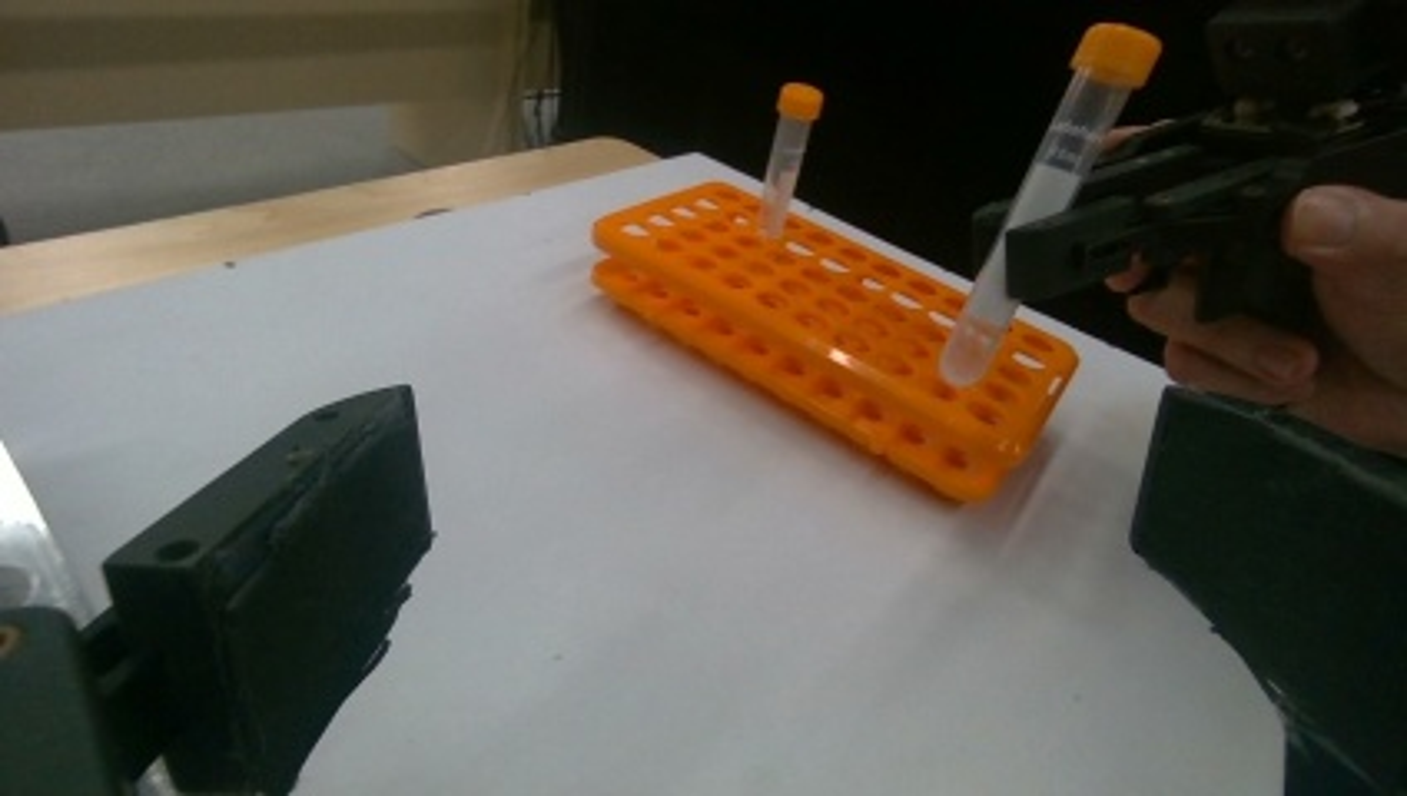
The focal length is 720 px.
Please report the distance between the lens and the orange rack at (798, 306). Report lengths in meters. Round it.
0.35
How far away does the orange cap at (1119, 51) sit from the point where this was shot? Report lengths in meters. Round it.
0.20
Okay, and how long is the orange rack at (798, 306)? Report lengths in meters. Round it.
0.24
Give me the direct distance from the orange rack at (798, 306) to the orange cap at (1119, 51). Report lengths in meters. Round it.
0.18
